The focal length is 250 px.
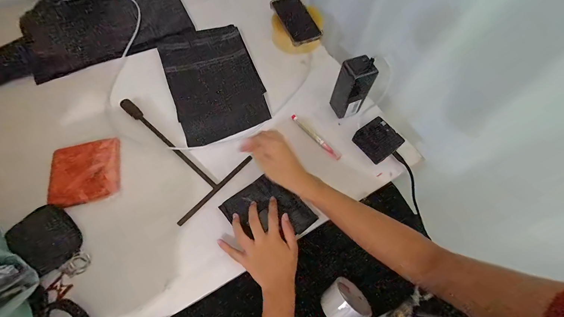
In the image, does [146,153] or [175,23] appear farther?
[175,23]

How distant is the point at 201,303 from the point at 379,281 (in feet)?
1.076

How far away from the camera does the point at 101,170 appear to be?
474 mm

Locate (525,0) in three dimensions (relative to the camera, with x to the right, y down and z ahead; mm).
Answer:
(330, -214, 339)

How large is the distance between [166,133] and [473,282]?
55.4cm

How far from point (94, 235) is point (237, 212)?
0.245m

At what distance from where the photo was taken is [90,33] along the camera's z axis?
0.642 m

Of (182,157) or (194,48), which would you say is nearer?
(182,157)

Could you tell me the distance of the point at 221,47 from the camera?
0.625 metres

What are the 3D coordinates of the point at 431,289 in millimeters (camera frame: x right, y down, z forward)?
(201, 176, 335)

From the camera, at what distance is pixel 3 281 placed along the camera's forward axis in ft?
1.101

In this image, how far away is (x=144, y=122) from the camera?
0.527 m

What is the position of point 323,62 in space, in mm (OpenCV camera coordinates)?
(105, -242, 630)

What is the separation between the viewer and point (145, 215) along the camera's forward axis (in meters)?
0.442

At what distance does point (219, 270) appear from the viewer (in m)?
0.413

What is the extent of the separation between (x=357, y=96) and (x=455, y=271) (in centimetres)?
33.6

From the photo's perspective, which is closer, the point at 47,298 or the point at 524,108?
the point at 47,298

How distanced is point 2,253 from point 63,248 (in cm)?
7.1

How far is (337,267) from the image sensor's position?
0.513 meters

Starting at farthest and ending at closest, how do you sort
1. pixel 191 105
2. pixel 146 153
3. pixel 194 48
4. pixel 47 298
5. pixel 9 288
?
pixel 194 48 > pixel 191 105 > pixel 146 153 > pixel 47 298 > pixel 9 288

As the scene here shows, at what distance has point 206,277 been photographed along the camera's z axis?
408mm

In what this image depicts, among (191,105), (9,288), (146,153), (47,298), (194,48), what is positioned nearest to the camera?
(9,288)

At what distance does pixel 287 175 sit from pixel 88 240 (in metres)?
0.355
